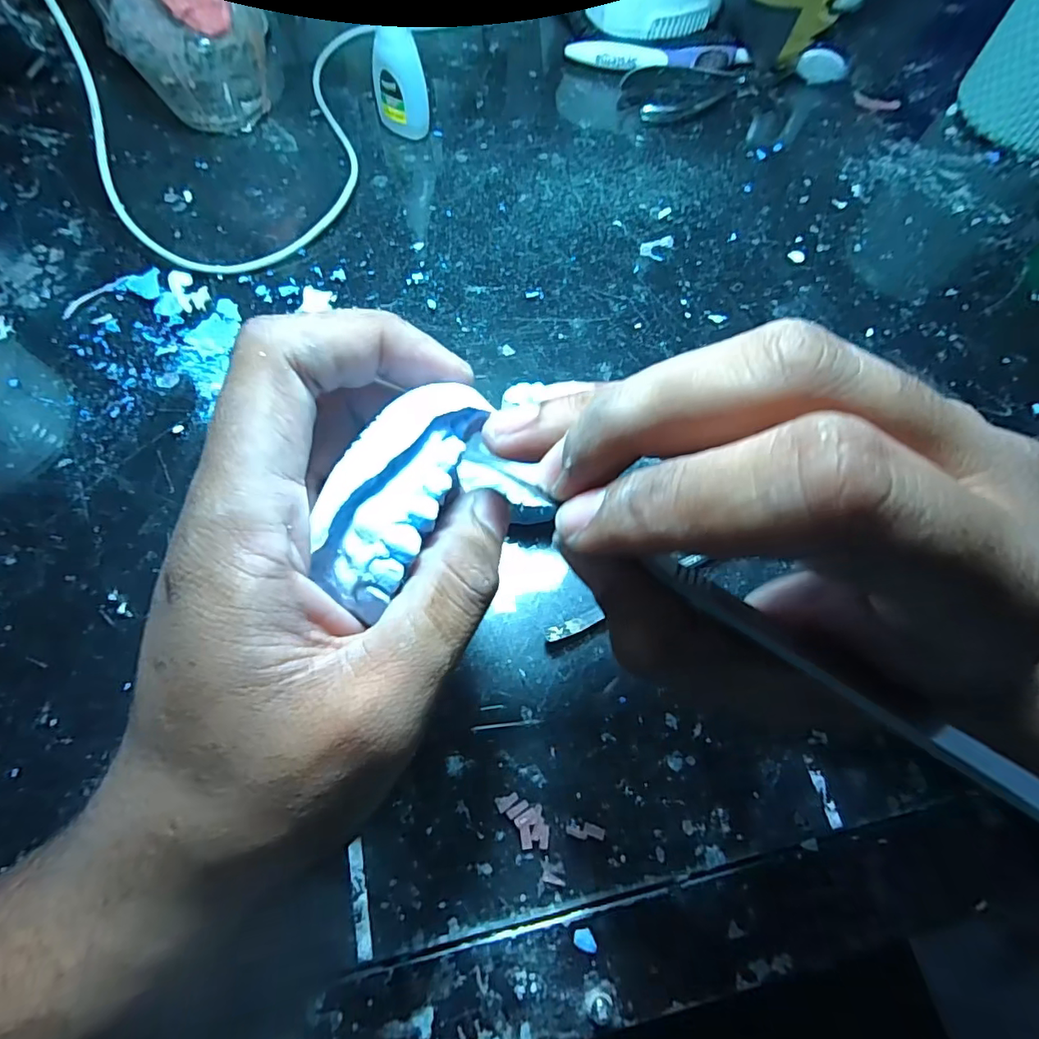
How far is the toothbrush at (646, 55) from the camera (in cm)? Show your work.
Opposite edges: (563, 54), (750, 61)
True size across the line of sight ≈ 12.6 cm
Size in the image = √((750 - 563)² + (61 - 54)²) = 187 px
Focal length ≈ 540 px
Depth = focal length × true size / size in the image = 540 × 12.6 / 187 = 36.4 cm
